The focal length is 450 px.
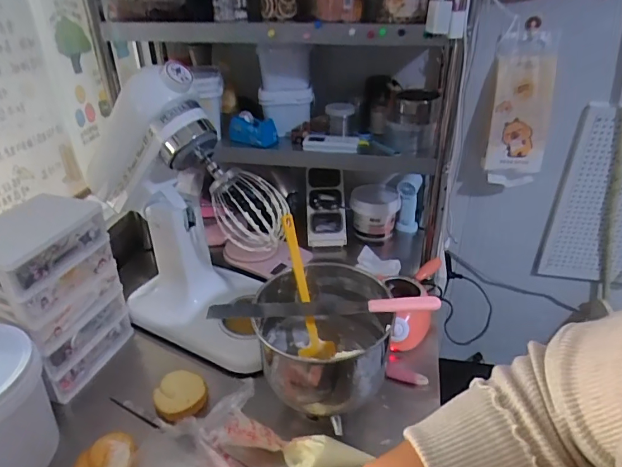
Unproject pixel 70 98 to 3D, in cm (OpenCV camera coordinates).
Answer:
(-54.0, -30.4, 100.0)

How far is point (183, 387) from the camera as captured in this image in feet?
2.57

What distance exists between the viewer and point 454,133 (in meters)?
1.04

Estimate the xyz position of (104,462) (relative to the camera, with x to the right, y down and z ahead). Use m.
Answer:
(-0.314, 0.347, 0.676)

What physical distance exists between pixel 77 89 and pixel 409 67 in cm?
76.5

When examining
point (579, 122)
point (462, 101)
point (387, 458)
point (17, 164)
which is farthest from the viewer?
point (579, 122)

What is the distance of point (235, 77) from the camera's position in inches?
45.01

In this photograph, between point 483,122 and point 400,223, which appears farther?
point 400,223

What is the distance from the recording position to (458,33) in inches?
29.88

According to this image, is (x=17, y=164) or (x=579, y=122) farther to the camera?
(x=579, y=122)

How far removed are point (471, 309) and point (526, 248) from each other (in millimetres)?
261

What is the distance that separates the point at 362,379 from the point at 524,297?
2.804ft

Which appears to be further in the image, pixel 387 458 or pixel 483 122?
pixel 483 122

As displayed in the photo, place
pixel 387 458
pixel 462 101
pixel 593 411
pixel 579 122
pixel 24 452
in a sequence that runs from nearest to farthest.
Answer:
pixel 593 411 → pixel 387 458 → pixel 24 452 → pixel 462 101 → pixel 579 122

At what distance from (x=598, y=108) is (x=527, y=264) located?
44.4 centimetres

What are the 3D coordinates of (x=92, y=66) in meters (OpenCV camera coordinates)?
(-0.500, -0.382, 1.021)

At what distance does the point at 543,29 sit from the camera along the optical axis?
970 mm

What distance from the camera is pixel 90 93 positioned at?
1.04 m

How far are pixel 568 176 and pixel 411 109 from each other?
1.706 ft

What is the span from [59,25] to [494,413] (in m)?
1.07

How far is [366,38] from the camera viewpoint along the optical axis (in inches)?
34.27

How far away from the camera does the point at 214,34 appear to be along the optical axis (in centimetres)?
98.0

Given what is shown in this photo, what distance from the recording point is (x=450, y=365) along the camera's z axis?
139.8cm
